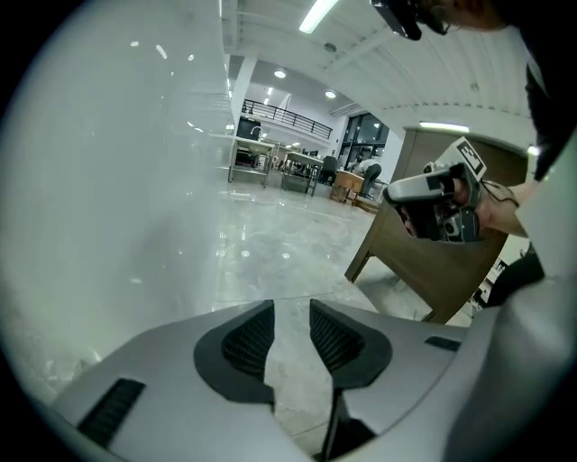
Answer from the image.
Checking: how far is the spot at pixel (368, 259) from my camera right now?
About 60.6 cm from the camera.
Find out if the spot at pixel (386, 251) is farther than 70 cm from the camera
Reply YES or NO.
NO
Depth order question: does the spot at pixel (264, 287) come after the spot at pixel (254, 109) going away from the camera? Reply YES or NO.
NO
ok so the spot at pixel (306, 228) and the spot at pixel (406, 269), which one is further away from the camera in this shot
The farther one is the spot at pixel (306, 228).
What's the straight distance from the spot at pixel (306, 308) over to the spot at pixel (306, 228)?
approx 79.1 cm
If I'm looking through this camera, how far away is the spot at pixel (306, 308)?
The camera is 47.2 cm from the spot at pixel (306, 308).
